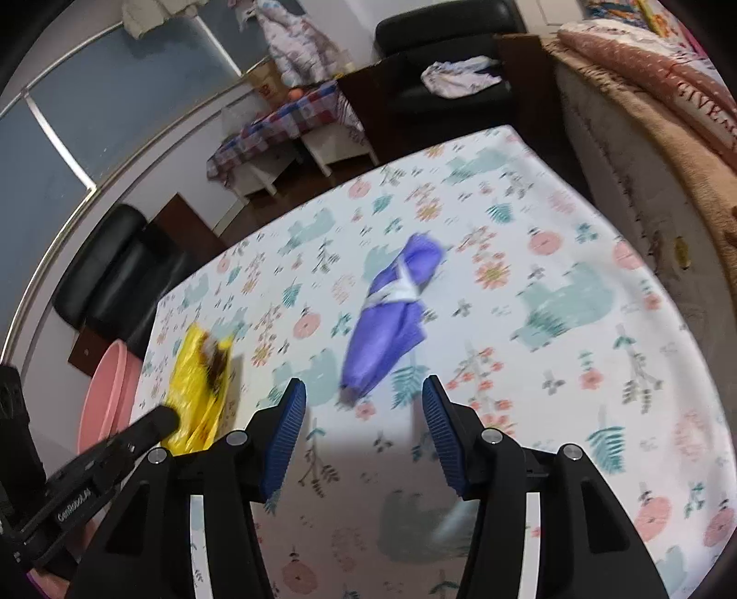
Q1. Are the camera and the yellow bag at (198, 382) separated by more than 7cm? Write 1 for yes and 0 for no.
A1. 1

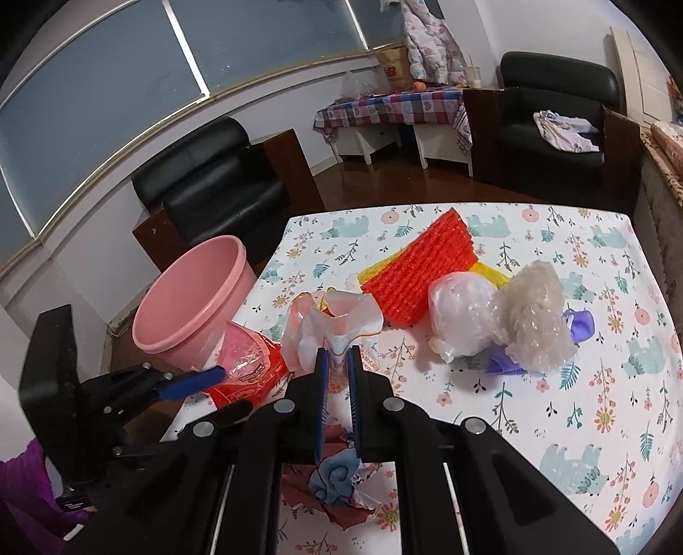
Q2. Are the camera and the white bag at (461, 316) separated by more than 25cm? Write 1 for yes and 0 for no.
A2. 0

